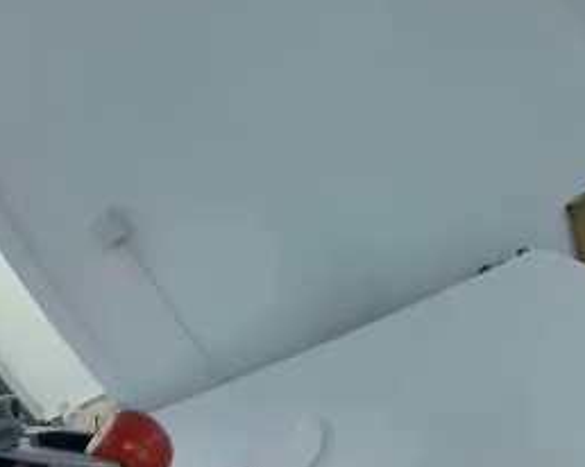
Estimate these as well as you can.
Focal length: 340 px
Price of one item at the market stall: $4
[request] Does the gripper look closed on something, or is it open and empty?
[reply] It looks closed around a red, apple-like object at the lower left.
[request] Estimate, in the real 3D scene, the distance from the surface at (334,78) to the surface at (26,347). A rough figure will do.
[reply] about 155 cm
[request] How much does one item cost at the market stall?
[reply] $4
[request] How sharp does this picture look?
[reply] Rather soft and blurry
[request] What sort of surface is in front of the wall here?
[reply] It is a plain, pale tabletop set against a bare wall.
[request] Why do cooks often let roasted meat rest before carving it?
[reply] Resting helps the meat hold on to its juices when it is cut.
